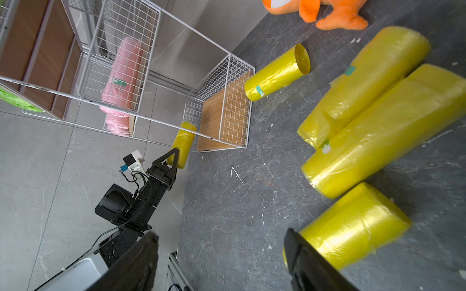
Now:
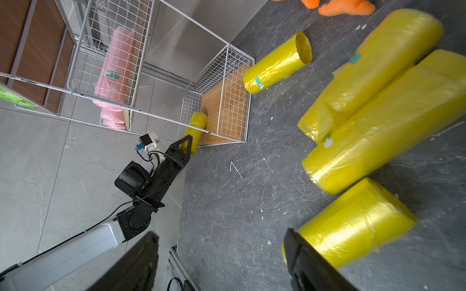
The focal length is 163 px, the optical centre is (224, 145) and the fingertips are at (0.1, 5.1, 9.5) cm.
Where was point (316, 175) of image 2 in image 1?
[315, 179]
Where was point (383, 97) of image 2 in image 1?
[377, 107]
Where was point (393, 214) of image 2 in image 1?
[388, 217]
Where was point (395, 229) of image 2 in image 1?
[391, 231]
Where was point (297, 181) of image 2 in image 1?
[297, 186]
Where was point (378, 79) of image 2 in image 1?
[372, 90]
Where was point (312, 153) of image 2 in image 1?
[311, 158]
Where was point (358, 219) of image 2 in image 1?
[356, 221]
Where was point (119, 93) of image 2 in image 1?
[126, 100]
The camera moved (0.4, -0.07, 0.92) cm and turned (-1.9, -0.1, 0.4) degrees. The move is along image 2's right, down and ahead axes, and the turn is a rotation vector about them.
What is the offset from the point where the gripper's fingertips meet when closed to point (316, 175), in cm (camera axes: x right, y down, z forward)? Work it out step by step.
In image 1: (315, 179)
Lens distortion: small
Without the rotation = (315, 179) rotated by (1.9, 0.1, -0.4) degrees = (315, 173)
Parallax in y = 173 - 175 = -2 px, too small to triangulate
Estimated depth ~ 19.2 cm
Right of the camera ~ 10.9 cm
Down from the camera ~ 3.2 cm
From the fingertips = (right, down, depth) - fingertips = (10.9, 3.2, 19.2) - (0.1, 5.1, 9.5) = (10.8, -1.9, 9.7) cm
Would closing now pinch that exact spot? no
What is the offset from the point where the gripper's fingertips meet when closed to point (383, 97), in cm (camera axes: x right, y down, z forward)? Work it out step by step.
In image 1: (377, 107)
Lens distortion: small
Without the rotation = (377, 107) rotated by (1.9, 0.1, -0.4) degrees = (379, 100)
Parallax in x = 379 - 383 = -4 px, too small to triangulate
Estimated depth ~ 15.4 cm
Right of the camera ~ 15.1 cm
Down from the camera ~ -4.2 cm
From the fingertips = (right, down, depth) - fingertips = (15.1, -4.2, 15.4) - (0.1, 5.1, 9.5) = (15.0, -9.3, 5.9) cm
Would closing now pinch that exact spot? no
